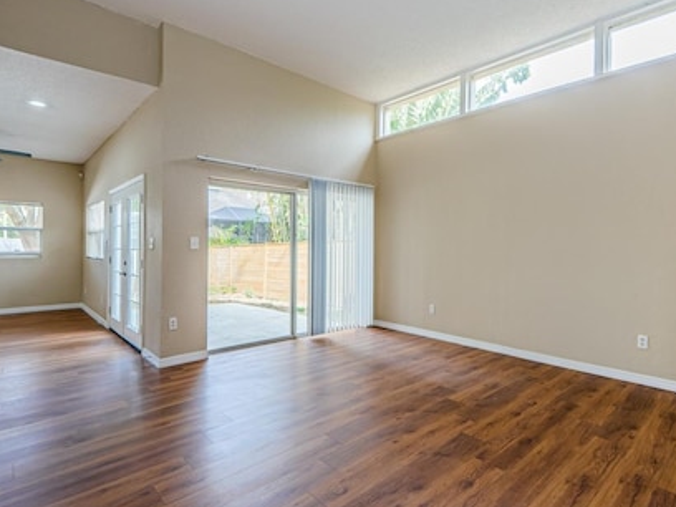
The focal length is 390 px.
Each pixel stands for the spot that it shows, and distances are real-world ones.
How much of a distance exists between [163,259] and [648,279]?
4665mm

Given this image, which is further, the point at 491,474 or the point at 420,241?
the point at 420,241

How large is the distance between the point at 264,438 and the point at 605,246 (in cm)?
351

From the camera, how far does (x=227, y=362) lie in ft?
13.7

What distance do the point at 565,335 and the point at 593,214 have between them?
1265 millimetres

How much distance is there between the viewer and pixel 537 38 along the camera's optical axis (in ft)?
13.1

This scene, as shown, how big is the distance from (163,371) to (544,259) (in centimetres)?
408

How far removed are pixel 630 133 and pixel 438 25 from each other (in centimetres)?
212

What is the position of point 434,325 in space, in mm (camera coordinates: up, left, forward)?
(-972, -1335, 5199)

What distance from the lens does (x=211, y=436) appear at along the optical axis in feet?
8.49

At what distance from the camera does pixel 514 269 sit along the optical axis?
14.2 ft

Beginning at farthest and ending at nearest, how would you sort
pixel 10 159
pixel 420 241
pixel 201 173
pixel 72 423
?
pixel 10 159 → pixel 420 241 → pixel 201 173 → pixel 72 423

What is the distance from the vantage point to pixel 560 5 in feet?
11.3

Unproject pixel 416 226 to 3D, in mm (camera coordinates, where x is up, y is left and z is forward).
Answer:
(389, -1137, 5429)

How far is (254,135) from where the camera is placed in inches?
183

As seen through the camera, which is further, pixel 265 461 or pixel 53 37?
pixel 53 37

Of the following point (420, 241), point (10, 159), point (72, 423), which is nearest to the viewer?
point (72, 423)

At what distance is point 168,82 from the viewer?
4.02m

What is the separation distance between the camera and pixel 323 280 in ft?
17.5

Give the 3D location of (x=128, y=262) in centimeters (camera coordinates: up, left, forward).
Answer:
(-11, 266, 512)

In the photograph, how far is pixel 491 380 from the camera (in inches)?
141

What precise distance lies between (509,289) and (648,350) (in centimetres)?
138

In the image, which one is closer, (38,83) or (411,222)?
(38,83)
